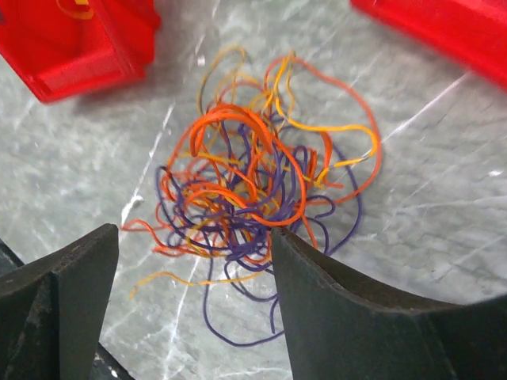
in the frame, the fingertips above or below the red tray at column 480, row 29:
below
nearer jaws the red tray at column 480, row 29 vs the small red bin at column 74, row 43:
red tray
